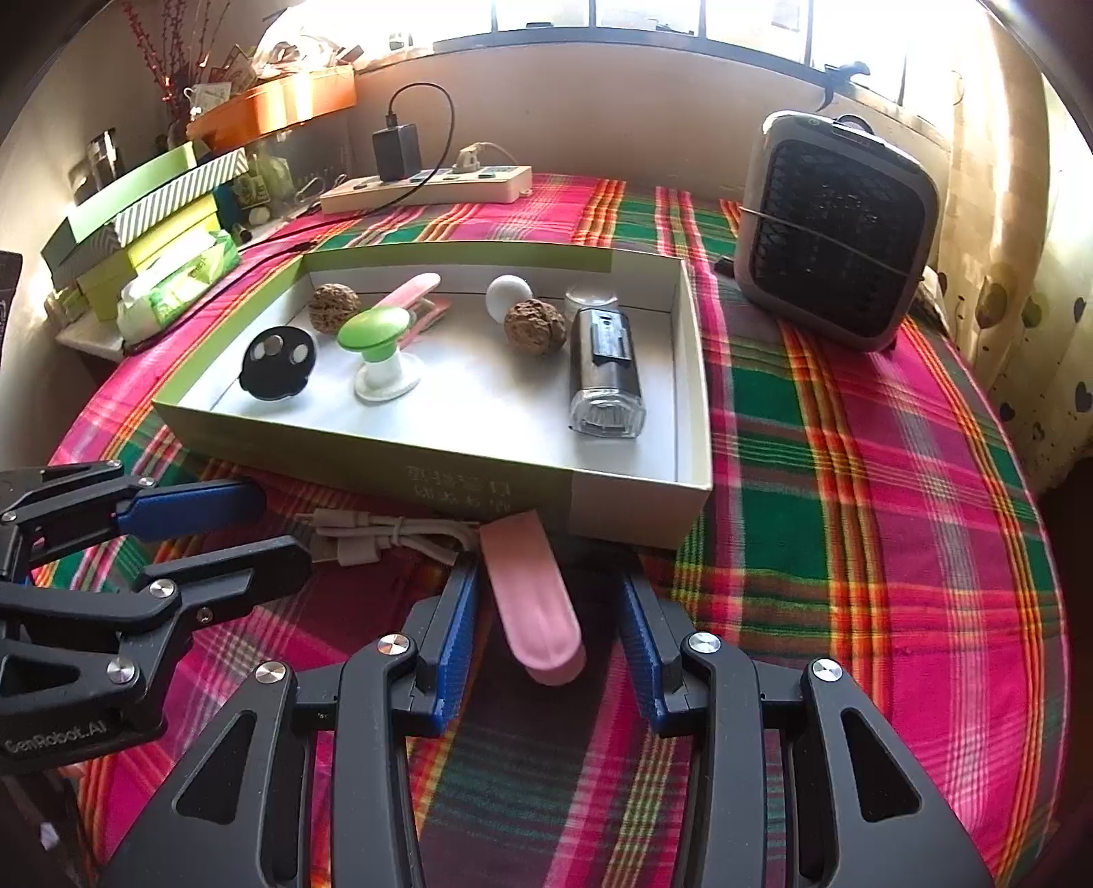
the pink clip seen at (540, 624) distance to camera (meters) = 0.097
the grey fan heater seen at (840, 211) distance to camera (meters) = 0.153
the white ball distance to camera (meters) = 0.196
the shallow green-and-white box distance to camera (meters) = 0.113
